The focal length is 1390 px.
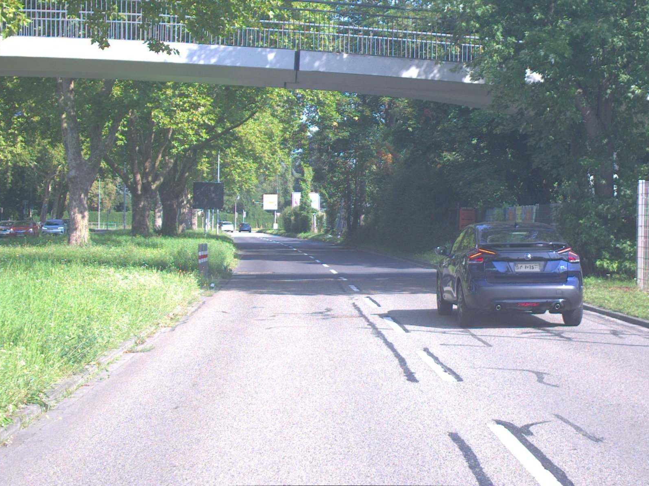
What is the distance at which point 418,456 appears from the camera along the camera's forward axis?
9240 mm

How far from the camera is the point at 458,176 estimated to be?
54.6 m

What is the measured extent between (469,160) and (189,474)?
46.7 metres

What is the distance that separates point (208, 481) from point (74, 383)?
180 inches

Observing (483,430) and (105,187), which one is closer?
(483,430)

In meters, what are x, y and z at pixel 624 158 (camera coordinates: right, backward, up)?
(6.17, -28.48, 1.72)

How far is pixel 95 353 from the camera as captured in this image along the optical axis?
13419 millimetres

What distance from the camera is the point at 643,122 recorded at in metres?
28.8

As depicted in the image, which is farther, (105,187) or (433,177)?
(433,177)

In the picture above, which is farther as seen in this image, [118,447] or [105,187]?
[105,187]

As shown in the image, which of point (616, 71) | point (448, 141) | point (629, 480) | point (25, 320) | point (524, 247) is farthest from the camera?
point (448, 141)

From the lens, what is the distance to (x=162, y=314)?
65.7 ft

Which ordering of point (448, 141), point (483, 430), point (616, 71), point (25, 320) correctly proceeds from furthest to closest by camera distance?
point (448, 141) > point (616, 71) > point (25, 320) > point (483, 430)

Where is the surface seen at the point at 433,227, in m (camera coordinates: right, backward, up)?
(4.43, -56.38, 0.65)

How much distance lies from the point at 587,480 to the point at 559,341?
969 cm

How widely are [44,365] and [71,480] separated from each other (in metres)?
4.11

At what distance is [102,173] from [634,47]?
987 inches

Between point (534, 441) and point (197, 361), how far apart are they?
6.35 m

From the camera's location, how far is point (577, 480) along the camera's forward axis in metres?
8.28

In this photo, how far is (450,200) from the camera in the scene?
5541cm

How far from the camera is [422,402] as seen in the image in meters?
11.9

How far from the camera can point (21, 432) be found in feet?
31.9

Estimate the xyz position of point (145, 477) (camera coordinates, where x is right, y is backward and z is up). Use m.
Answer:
(-1.09, -8.48, -1.42)
